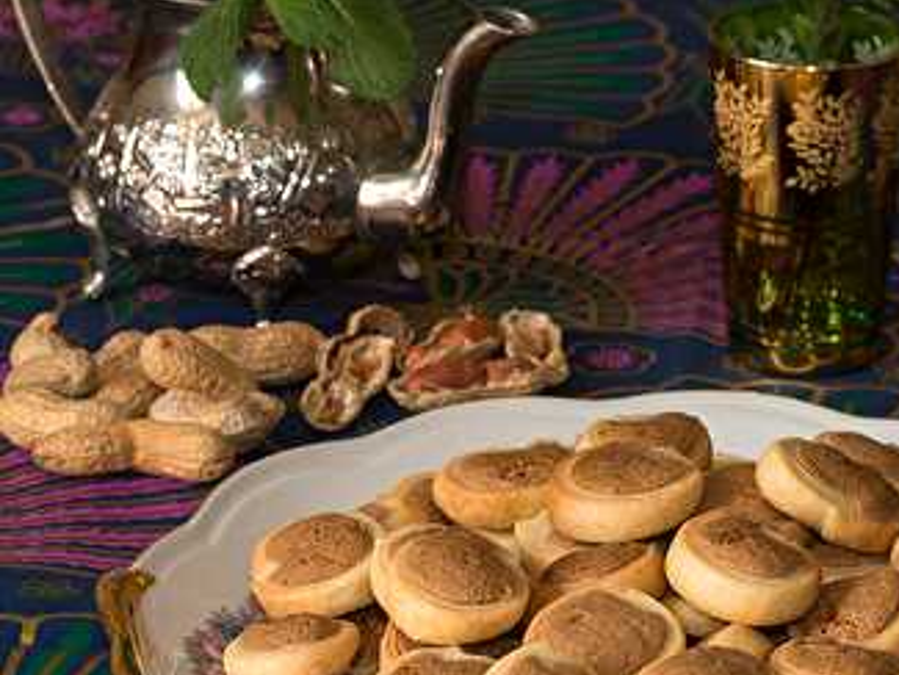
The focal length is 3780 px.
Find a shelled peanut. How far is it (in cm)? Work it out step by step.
Pixel: (136, 449)
Endpoints: (34, 449), (233, 452)
Apparent size = √((233 − 34)² + (452 − 449)²) = 199 px
Physical size ≈ 5.3 cm
Distance from the camera = focal length × physical size ÷ apparent size = 3780 × 5.3 ÷ 199 = 100.7 cm
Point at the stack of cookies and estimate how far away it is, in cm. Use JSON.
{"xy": [690, 637], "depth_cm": 86.7}
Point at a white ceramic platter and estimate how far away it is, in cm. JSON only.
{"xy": [341, 477], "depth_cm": 97.9}
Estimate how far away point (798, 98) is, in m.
1.019
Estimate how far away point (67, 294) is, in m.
1.121
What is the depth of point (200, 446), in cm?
101.0
